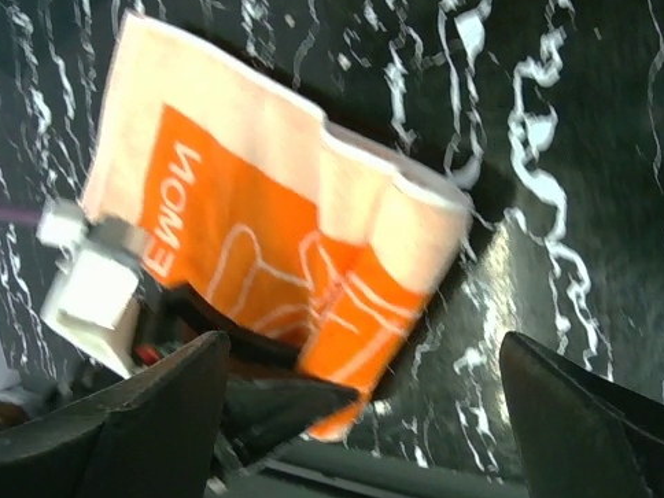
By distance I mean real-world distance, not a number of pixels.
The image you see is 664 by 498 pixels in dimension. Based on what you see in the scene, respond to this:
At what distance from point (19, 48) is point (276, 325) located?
0.40 meters

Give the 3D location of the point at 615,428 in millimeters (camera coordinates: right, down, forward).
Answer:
(44, 28, 78)

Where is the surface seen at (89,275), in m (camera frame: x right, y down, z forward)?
(-0.106, 0.012, 0.243)

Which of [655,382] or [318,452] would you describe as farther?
[318,452]

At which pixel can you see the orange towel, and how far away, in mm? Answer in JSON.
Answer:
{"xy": [269, 216], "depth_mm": 366}

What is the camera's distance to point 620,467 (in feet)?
0.24

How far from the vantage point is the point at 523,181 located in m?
0.27

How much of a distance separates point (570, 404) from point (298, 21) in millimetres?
302

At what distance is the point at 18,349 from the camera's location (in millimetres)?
691

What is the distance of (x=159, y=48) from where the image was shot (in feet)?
1.34

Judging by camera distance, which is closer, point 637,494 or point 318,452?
point 637,494

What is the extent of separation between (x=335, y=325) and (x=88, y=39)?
34.5cm

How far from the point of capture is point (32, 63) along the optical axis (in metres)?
0.54

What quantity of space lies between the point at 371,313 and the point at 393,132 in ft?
0.34

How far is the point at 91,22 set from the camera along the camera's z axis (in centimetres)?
46.6

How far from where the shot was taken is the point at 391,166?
27.6 cm

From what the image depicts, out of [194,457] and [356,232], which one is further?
[356,232]

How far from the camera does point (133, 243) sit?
25.9 cm
